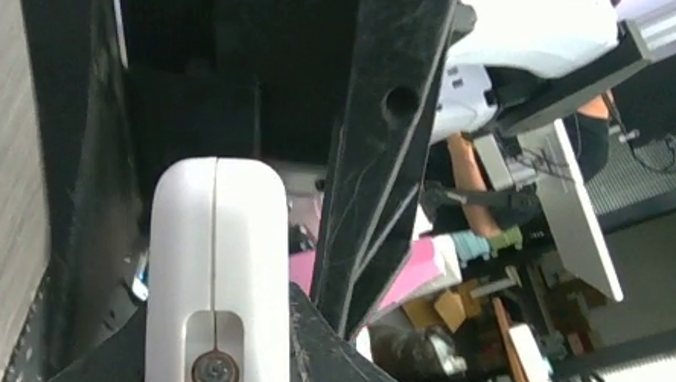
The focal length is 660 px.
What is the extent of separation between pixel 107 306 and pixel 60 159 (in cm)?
4.4

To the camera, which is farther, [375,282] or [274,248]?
[375,282]

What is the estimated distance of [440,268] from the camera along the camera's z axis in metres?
0.822

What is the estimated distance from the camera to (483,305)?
4.774m

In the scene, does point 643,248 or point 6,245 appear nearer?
point 6,245

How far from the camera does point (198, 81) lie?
0.586ft

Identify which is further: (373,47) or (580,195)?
(580,195)

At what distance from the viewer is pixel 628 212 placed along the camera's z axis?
16.167 feet

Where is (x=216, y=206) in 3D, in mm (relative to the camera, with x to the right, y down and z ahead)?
(-15, 2, 79)

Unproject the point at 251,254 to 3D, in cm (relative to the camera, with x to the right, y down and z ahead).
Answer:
(-1.0, 0.8, 7.7)

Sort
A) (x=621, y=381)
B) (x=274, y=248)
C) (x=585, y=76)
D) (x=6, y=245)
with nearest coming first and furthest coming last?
(x=274, y=248) → (x=6, y=245) → (x=585, y=76) → (x=621, y=381)

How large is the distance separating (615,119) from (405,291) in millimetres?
425

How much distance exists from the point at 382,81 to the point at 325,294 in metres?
0.051

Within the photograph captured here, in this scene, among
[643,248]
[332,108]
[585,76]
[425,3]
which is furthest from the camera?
[643,248]

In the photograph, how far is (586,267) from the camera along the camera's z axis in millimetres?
1103

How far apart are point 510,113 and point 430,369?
297.8 cm

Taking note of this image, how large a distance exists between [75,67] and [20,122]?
403 millimetres

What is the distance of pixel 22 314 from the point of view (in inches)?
16.81

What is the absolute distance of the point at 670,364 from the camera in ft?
14.098

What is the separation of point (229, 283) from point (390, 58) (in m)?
0.091

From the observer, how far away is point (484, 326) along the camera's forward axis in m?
3.997

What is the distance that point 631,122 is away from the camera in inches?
38.44

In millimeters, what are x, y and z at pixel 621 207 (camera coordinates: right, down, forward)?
(1968, 123, 4974)
